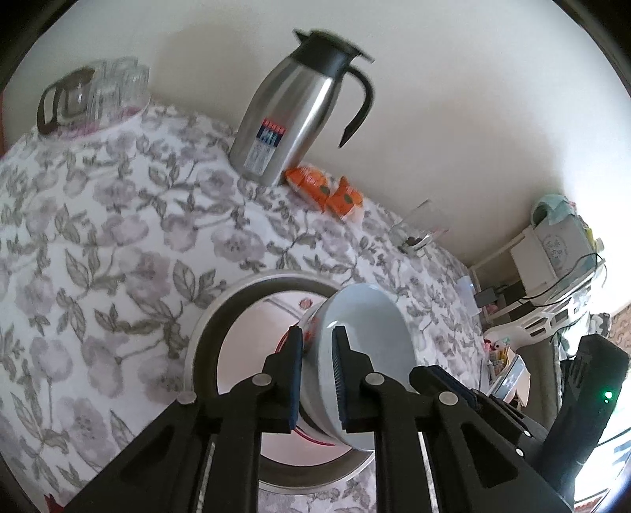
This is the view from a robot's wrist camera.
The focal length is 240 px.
Camera-to-spot at (219, 115) range, in millimetres?
Answer: 421
Compute the depth of the pale blue bowl at (371, 347) in camera coordinates. Answer in millimetres.
Answer: 183
Which is farther out, the spot at (418, 345) or the pink plate at (252, 355)?
Answer: spot at (418, 345)
what is distance of the large steel basin at (209, 324) to the camera
Answer in millimetres.
Answer: 190
Which is farther from the spot the photo was taken from, the spot at (154, 250) or the spot at (310, 434)?
Answer: spot at (154, 250)
Compare the depth of the spot at (319, 228) and the spot at (398, 462). Which is farther?
Answer: spot at (319, 228)
Guess how far the spot at (419, 388) is from the lens. Answer in millimetres.
Answer: 156
